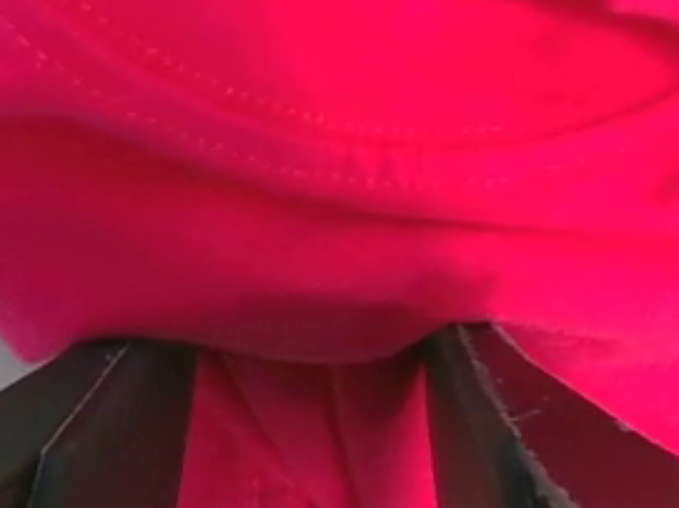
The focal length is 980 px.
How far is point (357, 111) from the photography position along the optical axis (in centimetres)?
12.1

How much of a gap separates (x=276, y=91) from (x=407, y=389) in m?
0.05

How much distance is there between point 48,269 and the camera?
0.12 meters

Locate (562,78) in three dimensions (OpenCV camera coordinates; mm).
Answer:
(30, -24, 131)

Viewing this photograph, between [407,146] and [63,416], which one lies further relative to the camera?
[407,146]

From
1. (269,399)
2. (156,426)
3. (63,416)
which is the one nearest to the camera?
(63,416)

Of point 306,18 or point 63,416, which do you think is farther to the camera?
point 306,18

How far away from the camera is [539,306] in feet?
0.44

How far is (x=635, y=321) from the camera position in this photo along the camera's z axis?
14.4 centimetres

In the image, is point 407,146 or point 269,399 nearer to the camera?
point 407,146

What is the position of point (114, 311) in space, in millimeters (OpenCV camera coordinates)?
(-28, 7, 124)

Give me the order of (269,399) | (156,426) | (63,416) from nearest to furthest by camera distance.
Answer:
(63,416) → (156,426) → (269,399)

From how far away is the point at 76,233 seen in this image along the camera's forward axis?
0.12 meters

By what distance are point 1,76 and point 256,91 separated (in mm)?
30

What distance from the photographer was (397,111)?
0.404 feet

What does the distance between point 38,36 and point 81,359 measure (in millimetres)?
37

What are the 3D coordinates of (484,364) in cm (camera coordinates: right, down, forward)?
(1.6, 1.2, 10.8)

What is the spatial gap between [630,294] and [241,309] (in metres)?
0.06

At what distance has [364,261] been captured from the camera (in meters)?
0.12

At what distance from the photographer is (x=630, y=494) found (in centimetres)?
7.4

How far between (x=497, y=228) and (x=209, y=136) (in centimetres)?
4.1

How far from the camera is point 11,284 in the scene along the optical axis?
124mm

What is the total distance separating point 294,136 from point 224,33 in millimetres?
15
